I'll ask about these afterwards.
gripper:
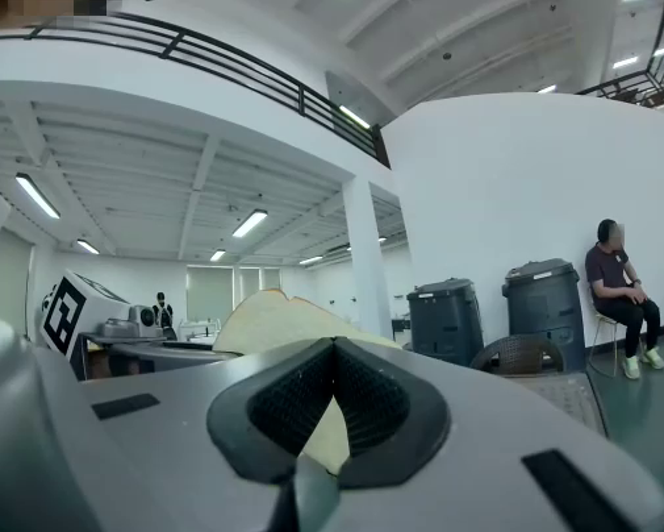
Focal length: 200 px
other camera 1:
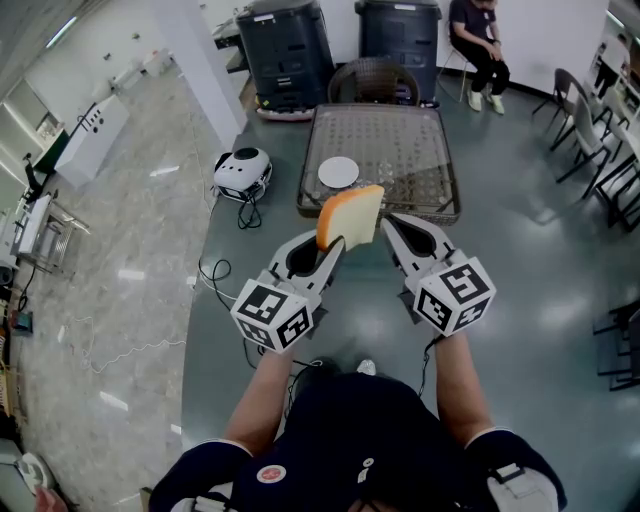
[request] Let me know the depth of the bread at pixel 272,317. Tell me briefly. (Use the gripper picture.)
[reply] The camera is 0.5 feet from the bread at pixel 272,317.
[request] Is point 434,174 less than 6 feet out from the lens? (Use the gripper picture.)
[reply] no
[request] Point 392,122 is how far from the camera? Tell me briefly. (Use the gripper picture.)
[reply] 9.2 feet or so.
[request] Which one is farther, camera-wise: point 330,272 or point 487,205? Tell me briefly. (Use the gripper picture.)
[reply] Point 330,272, I'd say.
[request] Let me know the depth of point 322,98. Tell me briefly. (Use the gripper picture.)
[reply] I'd say 7.1 feet.
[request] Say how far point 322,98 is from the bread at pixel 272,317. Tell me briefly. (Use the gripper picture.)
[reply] Roughly 10.1 feet in a straight line.
